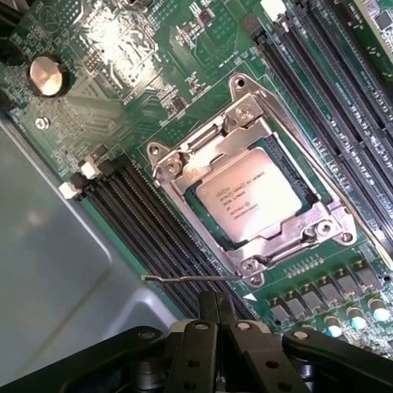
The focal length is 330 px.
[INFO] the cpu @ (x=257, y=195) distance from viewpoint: 0.168 m
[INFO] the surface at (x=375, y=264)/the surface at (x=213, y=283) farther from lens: the surface at (x=213, y=283)
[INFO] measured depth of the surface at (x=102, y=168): 0.170 m
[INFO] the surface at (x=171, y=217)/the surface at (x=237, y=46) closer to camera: the surface at (x=237, y=46)
